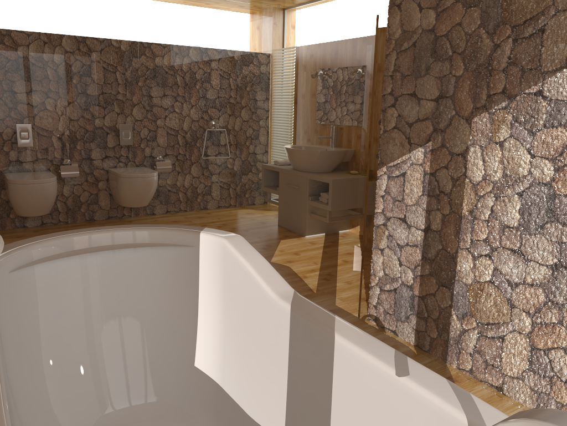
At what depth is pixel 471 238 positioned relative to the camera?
207cm

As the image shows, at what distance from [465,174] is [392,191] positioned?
44cm

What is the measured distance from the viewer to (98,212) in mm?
4790

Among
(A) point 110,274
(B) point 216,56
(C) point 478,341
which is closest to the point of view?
(A) point 110,274

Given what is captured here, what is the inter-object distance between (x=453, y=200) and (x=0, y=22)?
3942 millimetres

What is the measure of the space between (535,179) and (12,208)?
4213mm

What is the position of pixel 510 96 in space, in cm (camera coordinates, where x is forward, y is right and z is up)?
(186, 86, 44)

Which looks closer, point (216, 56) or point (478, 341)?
point (478, 341)

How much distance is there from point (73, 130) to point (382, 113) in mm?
3217

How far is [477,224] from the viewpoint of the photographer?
204cm

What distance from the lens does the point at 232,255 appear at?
1654 millimetres

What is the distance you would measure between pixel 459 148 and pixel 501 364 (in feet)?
2.96

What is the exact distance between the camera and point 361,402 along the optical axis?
1.14 meters

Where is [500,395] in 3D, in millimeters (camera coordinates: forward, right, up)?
(2020, 892, -750)

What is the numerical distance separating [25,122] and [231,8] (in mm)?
2329

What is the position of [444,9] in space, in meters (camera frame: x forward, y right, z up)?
(2.07, 0.68, 0.86)

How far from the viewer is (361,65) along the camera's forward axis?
14.1 feet

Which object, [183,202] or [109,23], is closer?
[109,23]

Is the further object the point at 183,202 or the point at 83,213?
the point at 183,202

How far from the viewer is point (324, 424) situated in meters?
1.26

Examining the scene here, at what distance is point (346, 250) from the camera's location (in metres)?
4.02

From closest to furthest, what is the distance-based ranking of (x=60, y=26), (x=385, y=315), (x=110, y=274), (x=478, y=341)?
(x=110, y=274) < (x=478, y=341) < (x=385, y=315) < (x=60, y=26)

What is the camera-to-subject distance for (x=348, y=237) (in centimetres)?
446
